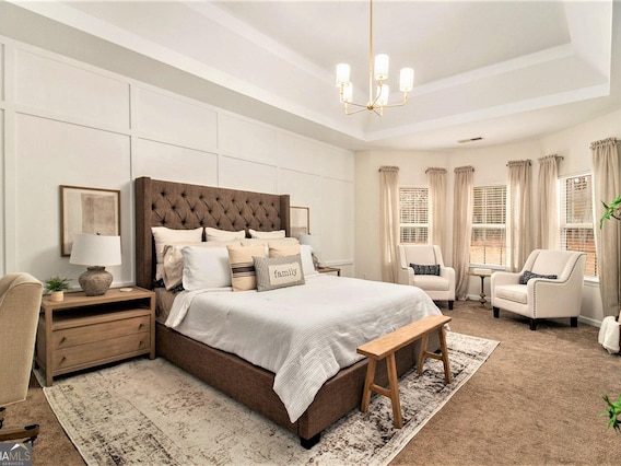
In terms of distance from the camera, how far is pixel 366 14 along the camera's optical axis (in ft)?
9.81

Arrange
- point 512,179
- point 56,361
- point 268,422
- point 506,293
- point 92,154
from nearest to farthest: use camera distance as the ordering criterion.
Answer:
point 268,422 < point 56,361 < point 92,154 < point 506,293 < point 512,179

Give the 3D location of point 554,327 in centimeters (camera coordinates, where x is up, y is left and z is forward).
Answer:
(-116, -301, 412)

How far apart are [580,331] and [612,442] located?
99.7 inches

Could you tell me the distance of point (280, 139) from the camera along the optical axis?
4.71 m

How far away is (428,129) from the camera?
187 inches

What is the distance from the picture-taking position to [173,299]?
9.59 ft

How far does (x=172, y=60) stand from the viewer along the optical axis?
9.79 ft

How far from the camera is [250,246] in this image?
3.21 meters

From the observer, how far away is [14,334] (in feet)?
4.99

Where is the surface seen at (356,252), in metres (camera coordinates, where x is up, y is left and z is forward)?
(-0.35, -0.85, 6.11)

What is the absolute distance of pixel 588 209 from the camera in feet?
14.6

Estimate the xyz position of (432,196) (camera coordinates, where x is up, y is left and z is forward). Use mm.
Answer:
(656, -2187, 6017)

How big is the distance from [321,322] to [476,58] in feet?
11.4

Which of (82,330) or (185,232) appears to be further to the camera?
(185,232)

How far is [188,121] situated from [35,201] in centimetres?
161

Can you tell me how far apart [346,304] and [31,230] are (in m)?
2.58

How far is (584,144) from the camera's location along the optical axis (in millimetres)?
4429

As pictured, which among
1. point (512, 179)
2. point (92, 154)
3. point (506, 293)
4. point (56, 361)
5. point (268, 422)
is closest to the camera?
point (268, 422)

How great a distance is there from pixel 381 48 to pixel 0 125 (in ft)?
11.3

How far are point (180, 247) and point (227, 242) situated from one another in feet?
1.69

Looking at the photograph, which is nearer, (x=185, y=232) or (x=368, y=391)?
(x=368, y=391)

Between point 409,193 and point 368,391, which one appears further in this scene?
point 409,193
